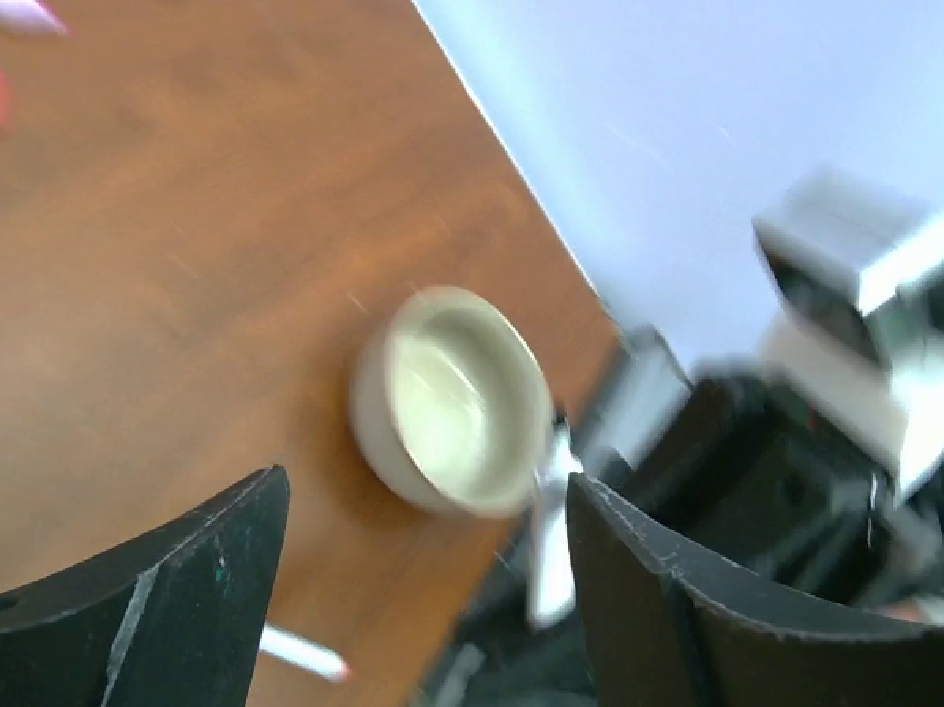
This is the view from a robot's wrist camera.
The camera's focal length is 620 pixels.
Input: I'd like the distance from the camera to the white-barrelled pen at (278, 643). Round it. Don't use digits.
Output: Thirty-two centimetres.
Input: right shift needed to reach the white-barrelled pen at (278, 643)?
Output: Nope.
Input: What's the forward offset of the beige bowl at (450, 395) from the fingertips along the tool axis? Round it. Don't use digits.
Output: Twenty-two centimetres.
